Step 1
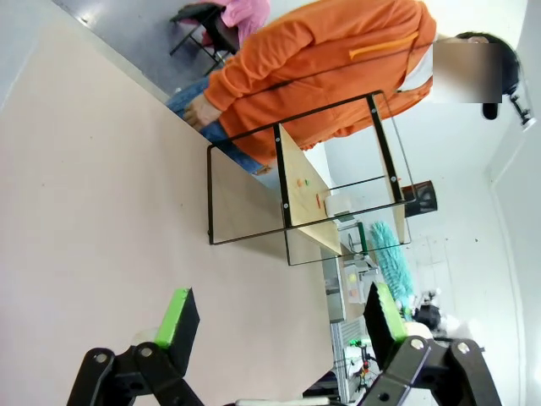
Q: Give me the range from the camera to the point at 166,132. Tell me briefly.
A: The point at 166,132 sits about 49.5 cm away.
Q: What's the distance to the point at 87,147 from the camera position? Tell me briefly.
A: The camera is 32.8 cm from the point at 87,147.
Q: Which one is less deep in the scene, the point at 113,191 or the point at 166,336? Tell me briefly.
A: The point at 166,336, by the look of it.
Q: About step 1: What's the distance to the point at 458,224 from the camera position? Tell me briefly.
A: Roughly 356.1 cm from the viewpoint.
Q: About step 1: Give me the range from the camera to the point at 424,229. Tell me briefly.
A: Around 376.4 cm.
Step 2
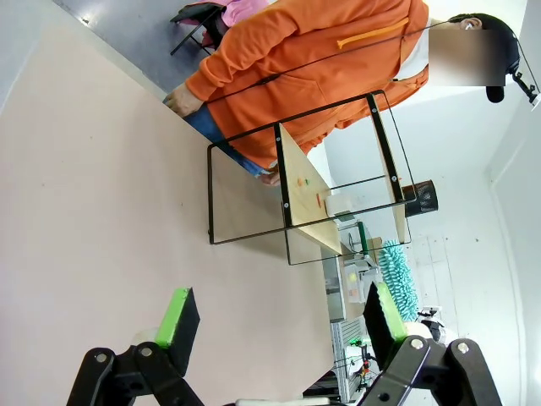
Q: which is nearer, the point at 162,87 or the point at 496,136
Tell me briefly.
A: The point at 162,87 is the nearer one.
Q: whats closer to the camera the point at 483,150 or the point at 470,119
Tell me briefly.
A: The point at 470,119 is nearer the lens.
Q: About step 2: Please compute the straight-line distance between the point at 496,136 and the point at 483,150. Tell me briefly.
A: It's about 28.7 cm.
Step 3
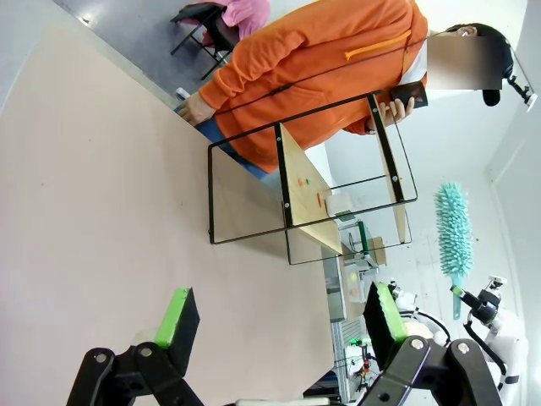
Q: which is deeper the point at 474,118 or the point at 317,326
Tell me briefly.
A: My answer is the point at 474,118.
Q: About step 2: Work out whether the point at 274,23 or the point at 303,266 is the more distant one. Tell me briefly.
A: Probably the point at 303,266.
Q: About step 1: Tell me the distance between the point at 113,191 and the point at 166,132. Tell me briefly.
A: Best guess: 18.1 cm.
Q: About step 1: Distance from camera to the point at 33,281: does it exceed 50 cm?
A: No.
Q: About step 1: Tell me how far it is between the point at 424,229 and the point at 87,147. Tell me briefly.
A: Roughly 409.9 cm.
